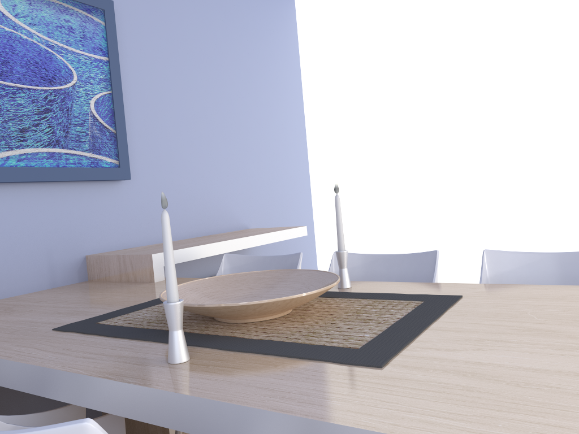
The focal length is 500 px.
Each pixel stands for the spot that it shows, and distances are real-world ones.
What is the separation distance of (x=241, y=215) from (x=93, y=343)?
222 cm

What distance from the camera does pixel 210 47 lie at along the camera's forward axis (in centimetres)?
324

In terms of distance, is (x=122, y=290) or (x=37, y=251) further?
(x=37, y=251)

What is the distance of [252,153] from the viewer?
140 inches

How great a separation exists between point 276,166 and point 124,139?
1.47 metres

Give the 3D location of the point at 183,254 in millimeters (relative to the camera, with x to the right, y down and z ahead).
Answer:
(-487, 170, 2302)

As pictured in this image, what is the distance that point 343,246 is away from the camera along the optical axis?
165 centimetres

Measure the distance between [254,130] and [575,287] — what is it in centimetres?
258

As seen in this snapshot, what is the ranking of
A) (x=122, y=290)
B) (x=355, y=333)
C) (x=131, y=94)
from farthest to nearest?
1. (x=131, y=94)
2. (x=122, y=290)
3. (x=355, y=333)

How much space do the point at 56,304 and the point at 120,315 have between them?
46 cm

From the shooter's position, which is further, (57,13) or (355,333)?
(57,13)

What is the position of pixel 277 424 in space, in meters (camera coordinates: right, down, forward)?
(-0.02, 0.31, 0.74)

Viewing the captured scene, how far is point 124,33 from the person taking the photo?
266 cm

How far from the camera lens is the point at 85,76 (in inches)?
93.1

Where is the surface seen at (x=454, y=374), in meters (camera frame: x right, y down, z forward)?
(0.27, 0.26, 0.83)

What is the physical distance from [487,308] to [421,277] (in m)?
0.66

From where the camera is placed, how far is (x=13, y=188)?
2.12 metres

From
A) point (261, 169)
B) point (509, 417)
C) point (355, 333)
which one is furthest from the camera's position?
point (261, 169)

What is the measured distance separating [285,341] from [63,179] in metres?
1.58

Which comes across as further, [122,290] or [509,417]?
[122,290]

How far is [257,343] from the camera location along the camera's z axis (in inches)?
42.9

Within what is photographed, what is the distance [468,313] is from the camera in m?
1.20

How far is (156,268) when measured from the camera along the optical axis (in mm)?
2165
